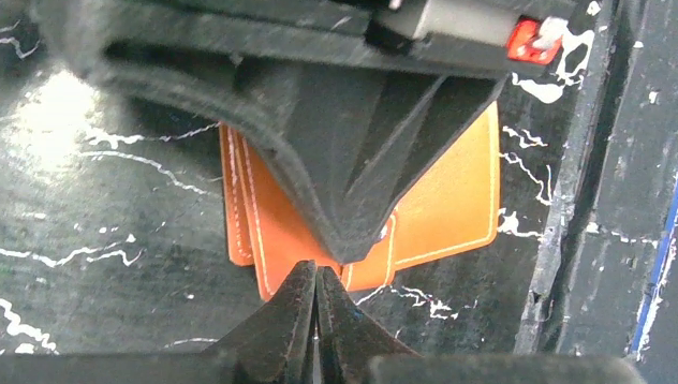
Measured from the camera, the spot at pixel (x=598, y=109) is 24.4 cm away.
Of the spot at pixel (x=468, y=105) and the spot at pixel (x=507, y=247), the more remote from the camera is the spot at pixel (x=507, y=247).
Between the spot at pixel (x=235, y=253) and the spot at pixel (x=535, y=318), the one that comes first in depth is the spot at pixel (x=235, y=253).
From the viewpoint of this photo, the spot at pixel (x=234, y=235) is 16.5 cm away.
